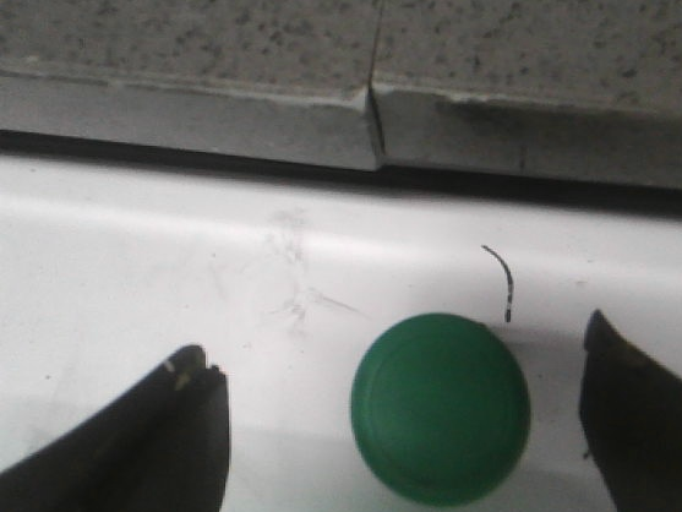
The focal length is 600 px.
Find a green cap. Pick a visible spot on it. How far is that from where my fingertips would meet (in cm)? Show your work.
Where the fingertips would meet: at (403, 385), depth ≈ 11.7 cm
Green cap: at (442, 408), depth ≈ 13.0 cm
Forward = object depth − fingertip depth = 13.0 − 11.7 = 1.3 cm
Right of the fingertips ≈ 0.9 cm
Down from the fingertips ≈ 0.9 cm
Total distance = √(forward² + right² + down²) = √(1.3² + 0.9² + 0.9²) = 1.8 cm
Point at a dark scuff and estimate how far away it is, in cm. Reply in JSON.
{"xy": [509, 282], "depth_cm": 21.5}
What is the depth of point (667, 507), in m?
0.085
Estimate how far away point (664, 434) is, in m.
0.085
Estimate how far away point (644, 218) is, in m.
0.219
